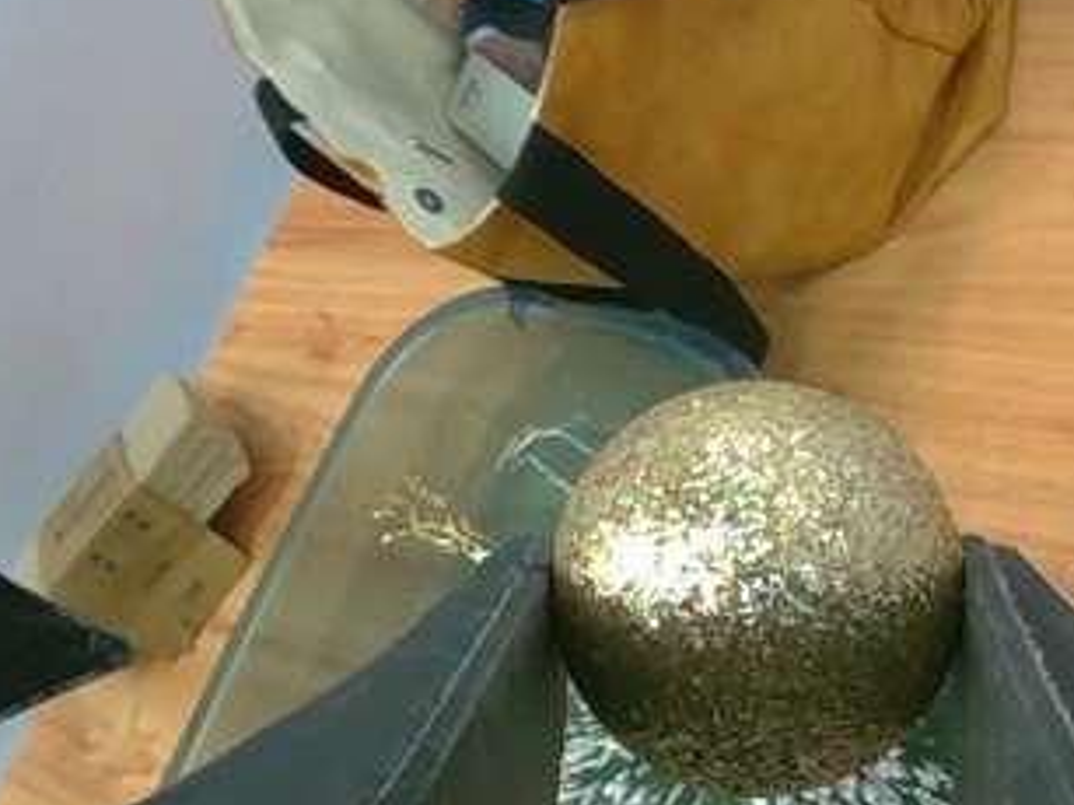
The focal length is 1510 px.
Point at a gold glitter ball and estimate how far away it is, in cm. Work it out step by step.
Position in the image: (760, 540)
Endpoints: (757, 383), (757, 792)
Apparent size = 792 - 383 = 409 px
True size ~ 3.7 cm
Distance = focal length * true size / apparent size = 1510 * 3.7 / 409 = 13.7 cm
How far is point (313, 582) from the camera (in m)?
0.740
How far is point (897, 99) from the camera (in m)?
0.710
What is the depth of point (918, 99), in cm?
72.2
